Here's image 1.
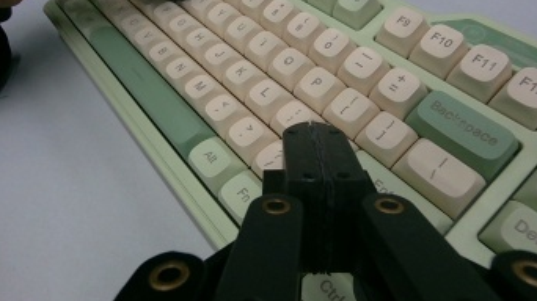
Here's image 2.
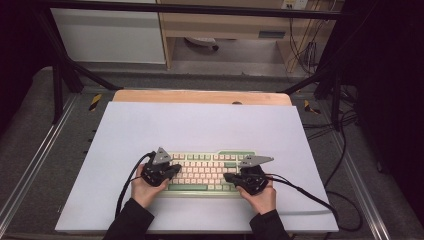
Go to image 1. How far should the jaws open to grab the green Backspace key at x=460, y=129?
0.7 in
